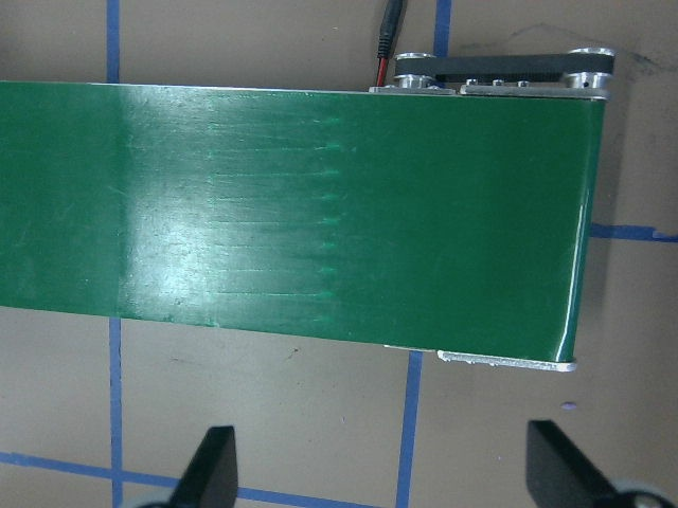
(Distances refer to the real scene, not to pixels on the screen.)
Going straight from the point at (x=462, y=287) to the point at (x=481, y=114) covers 0.100 m.
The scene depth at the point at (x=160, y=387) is 0.405 m.
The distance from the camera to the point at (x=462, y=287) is 0.290 m.
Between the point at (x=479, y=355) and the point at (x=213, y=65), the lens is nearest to the point at (x=479, y=355).
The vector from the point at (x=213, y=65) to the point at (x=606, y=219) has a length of 0.302 m.
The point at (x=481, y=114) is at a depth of 0.275 m.
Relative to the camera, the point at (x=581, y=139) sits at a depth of 0.270 m.
